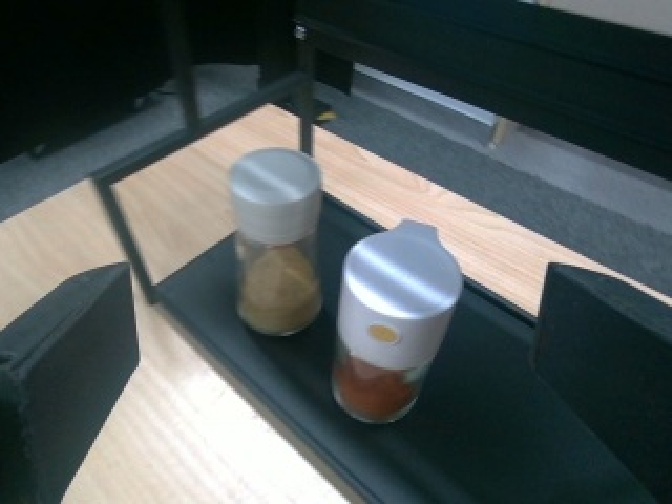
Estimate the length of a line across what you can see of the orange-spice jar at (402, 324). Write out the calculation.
True size ≈ 5.9 cm
Edges: (339, 309), (443, 335)
Size in the image = √((443 − 339)² + (335 − 309)²) = 107 px
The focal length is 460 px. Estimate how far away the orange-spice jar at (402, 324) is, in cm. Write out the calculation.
Distance = focal length × true size ÷ size in the image = 460 × 5.9 ÷ 107 = 25.4 cm
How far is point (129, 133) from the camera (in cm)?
172.9
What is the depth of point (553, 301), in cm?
8.9
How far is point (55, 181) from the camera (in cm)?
153.6
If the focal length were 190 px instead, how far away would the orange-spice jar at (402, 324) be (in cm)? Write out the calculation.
Distance = focal length × true size ÷ size in the image = 190 × 5.9 ÷ 107 = 10.5 cm
